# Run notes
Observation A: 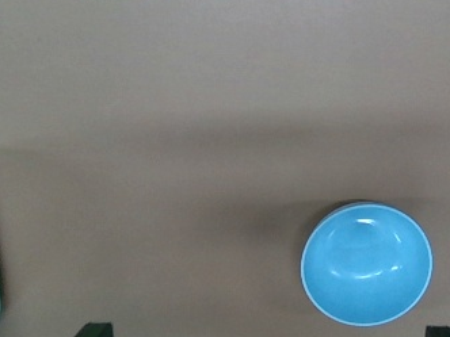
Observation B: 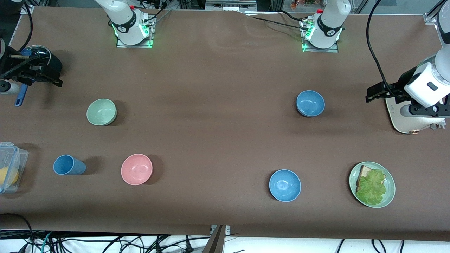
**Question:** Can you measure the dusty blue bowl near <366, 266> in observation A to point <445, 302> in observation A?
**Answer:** Straight-line distance, the dusty blue bowl near <366, 266> in observation A to point <445, 302> in observation A: 10.7 centimetres.

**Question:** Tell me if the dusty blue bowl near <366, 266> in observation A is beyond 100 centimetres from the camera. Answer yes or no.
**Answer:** No

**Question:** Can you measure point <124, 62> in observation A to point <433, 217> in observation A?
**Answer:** distance from point <124, 62> in observation A to point <433, 217> in observation A is roughly 36.6 centimetres

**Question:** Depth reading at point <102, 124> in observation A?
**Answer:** By my estimate, point <102, 124> in observation A is 56.8 centimetres from the camera.

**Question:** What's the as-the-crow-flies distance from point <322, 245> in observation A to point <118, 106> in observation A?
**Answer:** Straight-line distance, point <322, 245> in observation A to point <118, 106> in observation A: 25.8 centimetres.

